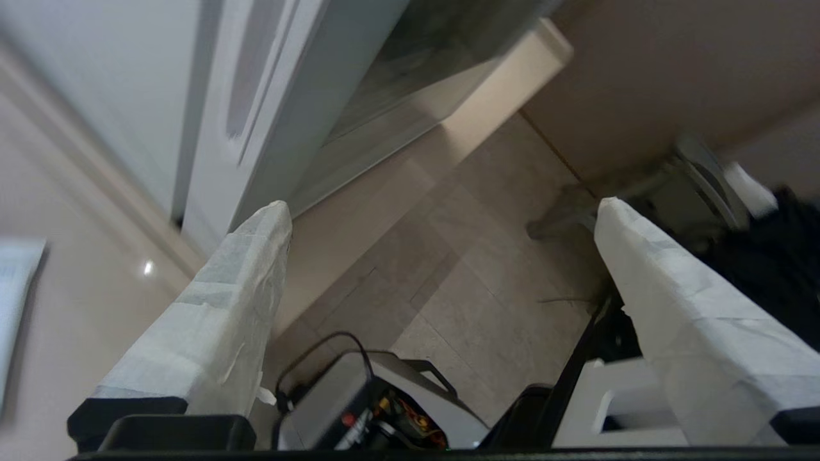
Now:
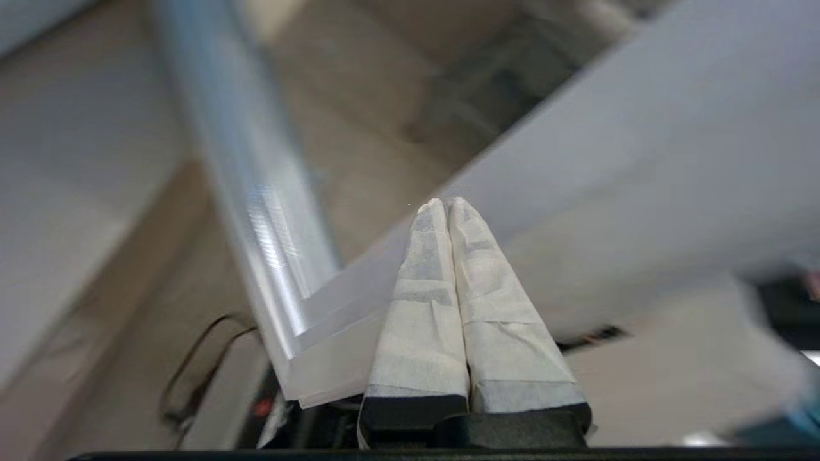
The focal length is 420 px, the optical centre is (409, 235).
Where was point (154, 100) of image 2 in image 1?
[401, 162]
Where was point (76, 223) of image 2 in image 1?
[349, 223]
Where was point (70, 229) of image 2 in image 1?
[345, 225]
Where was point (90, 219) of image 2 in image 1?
[355, 223]
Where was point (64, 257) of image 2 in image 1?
[339, 240]
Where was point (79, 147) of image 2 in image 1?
[360, 180]
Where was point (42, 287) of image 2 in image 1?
[327, 253]
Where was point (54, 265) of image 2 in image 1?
[334, 243]
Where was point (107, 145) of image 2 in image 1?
[373, 183]
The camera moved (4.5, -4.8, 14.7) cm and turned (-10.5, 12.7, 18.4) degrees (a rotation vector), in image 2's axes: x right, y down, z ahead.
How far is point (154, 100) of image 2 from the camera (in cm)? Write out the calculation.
Same point in image 1: (401, 162)
Lens distortion: small
Corrected for the turn = (401, 162) rotated by (10.5, -12.7, -18.4) degrees = (266, 99)
Disparity in x = 266 - 154 = 112 px
Pixels from centre = 266 - 409 = -143 px
Depth = (focal length × move right - pixels from centre × move ahead) / disparity = (420 × 4.5 - (-143) × 14.7) / 112 = (1890 - (-2102.1)) / 112 = 3992.1 / 112 = 35.6 cm
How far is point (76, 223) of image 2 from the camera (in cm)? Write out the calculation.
Same point in image 1: (349, 223)
Lens distortion: small
Corrected for the turn = (349, 223) rotated by (10.5, -12.7, -18.4) degrees = (235, 180)
Disparity in x = 235 - 76 = 159 px
Pixels from centre = 235 - 409 = -174 px
Depth = (focal length × move right - pixels from centre × move ahead) / disparity = (420 × 4.5 - (-174) × 14.7) / 159 = (1890 - (-2557.8)) / 159 = 4447.8 / 159 = 28.0 cm
